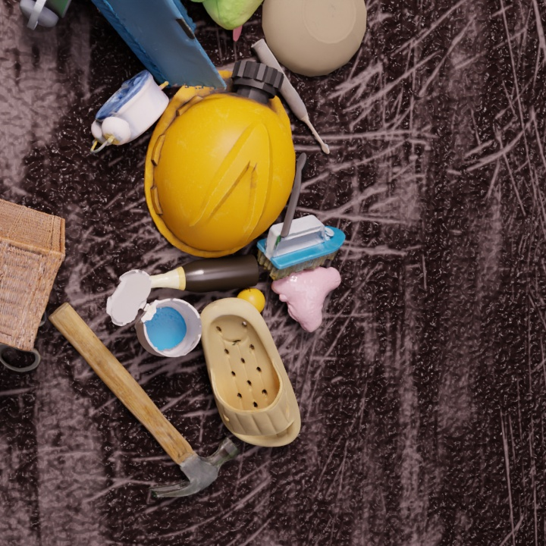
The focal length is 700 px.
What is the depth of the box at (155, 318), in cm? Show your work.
Opposite edges: (106, 312), (198, 312)
Real size parallel to the image plane ≈ 11.7 cm
Size in pixels = 198 - 106 = 92 px
Depth = focal length · real size / size in pixels = 700 · 11.7 / 92 = 89.0 cm
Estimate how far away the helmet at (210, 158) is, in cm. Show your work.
Opposite edges: (234, 63), (233, 253)
Real size parallel to the image plane ≈ 24.4 cm
Size in pixels = √((234 - 233)² + (253 - 63)²) = 190 px
Depth = focal length · real size / size in pixels = 700 · 24.4 / 190 = 89.9 cm
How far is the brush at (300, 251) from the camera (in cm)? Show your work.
Opposite edges: (257, 258), (342, 231)
Real size parallel to the image plane ≈ 12.3 cm
Size in pixels = √((342 - 257)² + (258 - 231)²) = 89 px
Depth = focal length · real size / size in pixels = 700 · 12.3 / 89 = 96.7 cm
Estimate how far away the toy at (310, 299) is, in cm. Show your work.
Opposite edges: (271, 284), (339, 284)
Real size parallel to the image plane ≈ 9.7 cm
Size in pixels = 339 - 271 = 68 px
Depth = focal length · real size / size in pixels = 700 · 9.7 / 68 = 99.9 cm
